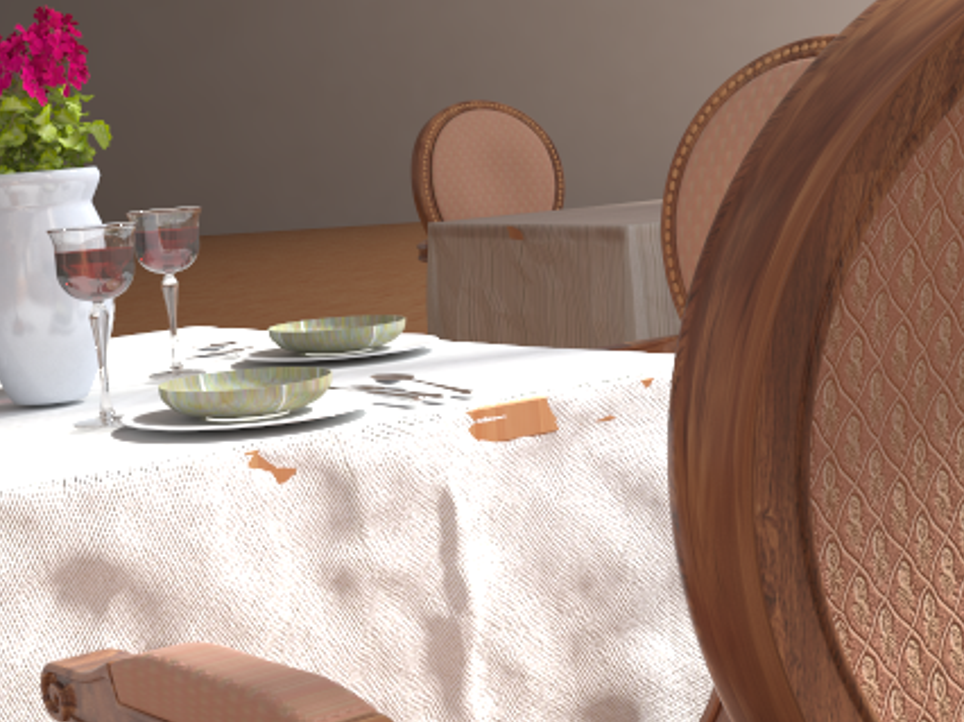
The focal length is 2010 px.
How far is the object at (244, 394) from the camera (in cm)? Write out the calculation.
Endpoints: (159, 390), (326, 390)
Physical size: about 11.2 cm
Size in pixels = 326 - 159 = 167 px
Distance = focal length * physical size / size in pixels = 2010 * 11.2 / 167 = 134.8 cm
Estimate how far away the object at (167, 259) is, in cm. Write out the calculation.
Endpoints: (164, 207), (176, 370)
Physical size: about 13.2 cm
Size in pixels = sqrt((176 - 164)^2 + (370 - 207)^2) = 163 px
Distance = focal length * physical size / size in pixels = 2010 * 13.2 / 163 = 162.8 cm
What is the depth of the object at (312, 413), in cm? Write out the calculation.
Endpoints: (121, 426), (368, 400)
Physical size: about 16.7 cm
Size in pixels = sqrt((368 - 121)^2 + (426 - 400)^2) = 248 px
Distance = focal length * physical size / size in pixels = 2010 * 16.7 / 248 = 135.4 cm
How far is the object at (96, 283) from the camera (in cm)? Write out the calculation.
Endpoints: (92, 225), (114, 427)
Physical size: about 13.8 cm
Size in pixels = sqrt((114 - 92)^2 + (427 - 225)^2) = 203 px
Distance = focal length * physical size / size in pixels = 2010 * 13.8 / 203 = 136.6 cm
